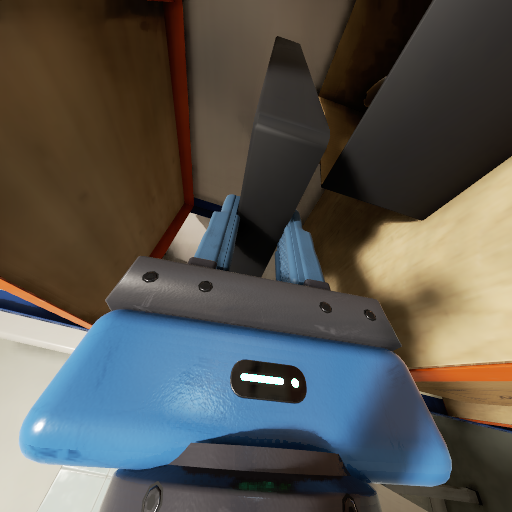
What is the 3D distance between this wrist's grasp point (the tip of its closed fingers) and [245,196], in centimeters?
3.9

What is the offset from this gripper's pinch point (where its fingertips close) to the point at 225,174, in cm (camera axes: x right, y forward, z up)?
(-9.3, 39.3, 20.9)

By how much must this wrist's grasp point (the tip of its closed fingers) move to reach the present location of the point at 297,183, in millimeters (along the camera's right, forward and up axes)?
(20, -47, 9)

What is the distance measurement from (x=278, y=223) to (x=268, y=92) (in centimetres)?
7.3

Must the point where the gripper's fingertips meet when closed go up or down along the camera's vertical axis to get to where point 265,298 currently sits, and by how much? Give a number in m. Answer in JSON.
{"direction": "down", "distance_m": 0.046}

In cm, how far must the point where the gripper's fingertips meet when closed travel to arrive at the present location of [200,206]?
55.8

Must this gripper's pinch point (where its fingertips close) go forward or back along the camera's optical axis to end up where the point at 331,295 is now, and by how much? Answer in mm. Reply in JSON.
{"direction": "back", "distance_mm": 79}

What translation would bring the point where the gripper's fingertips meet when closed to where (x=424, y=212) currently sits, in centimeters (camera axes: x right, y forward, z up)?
(16.7, 3.6, 1.2)

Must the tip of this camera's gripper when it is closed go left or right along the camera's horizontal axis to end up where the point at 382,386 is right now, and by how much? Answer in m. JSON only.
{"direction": "right", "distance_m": 0.031}

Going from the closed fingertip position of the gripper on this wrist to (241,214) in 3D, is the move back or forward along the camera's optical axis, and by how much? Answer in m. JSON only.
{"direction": "back", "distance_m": 0.025}

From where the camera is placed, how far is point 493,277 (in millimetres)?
129

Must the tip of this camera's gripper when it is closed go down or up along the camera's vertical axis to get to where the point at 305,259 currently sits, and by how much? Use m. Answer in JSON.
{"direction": "down", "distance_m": 0.034}

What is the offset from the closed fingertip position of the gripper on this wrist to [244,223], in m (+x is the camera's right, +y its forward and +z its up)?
(-0.011, -0.018, -0.008)

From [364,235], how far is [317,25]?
1.158ft

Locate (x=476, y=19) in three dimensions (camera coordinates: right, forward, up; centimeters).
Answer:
(11.5, 9.6, 12.3)

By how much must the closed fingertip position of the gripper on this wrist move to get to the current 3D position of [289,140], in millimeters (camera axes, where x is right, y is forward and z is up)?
(12, -64, 22)

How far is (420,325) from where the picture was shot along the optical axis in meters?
0.167

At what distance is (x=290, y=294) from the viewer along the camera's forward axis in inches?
2.65

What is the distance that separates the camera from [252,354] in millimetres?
49
